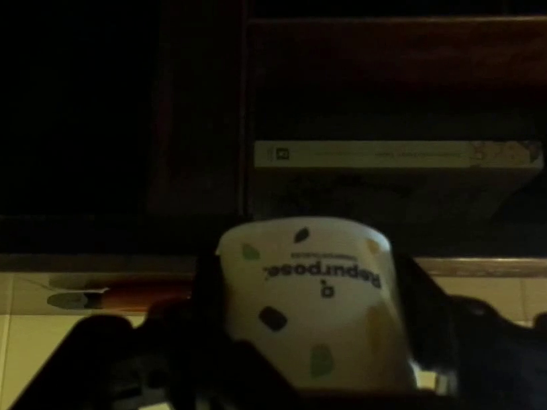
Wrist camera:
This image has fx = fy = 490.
- Which is farther out, the thin book at 394,156 or the cup at 313,321?
- The farther one is the thin book.
- distance camera the point at 541,186
Report lengths in centimeters. A rough figure will do.
- About 41 centimeters from the camera.
- Measure how much further back the point at 404,145 is relative to the point at 72,266. Report lengths in centimeters. A rough figure will do.
- Around 20 centimeters, I think.
